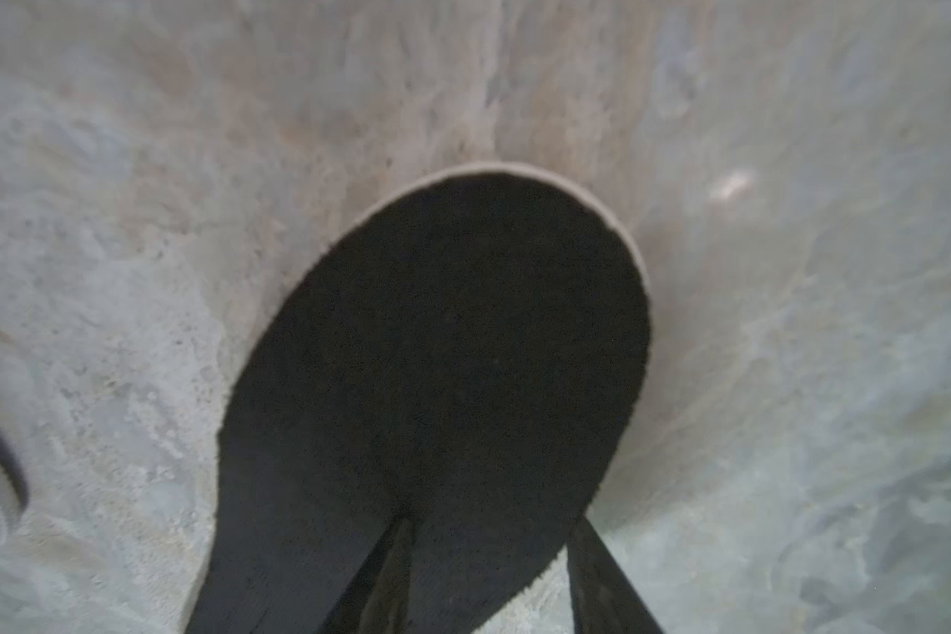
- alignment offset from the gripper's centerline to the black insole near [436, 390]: Left: 11 mm, up: 42 mm.
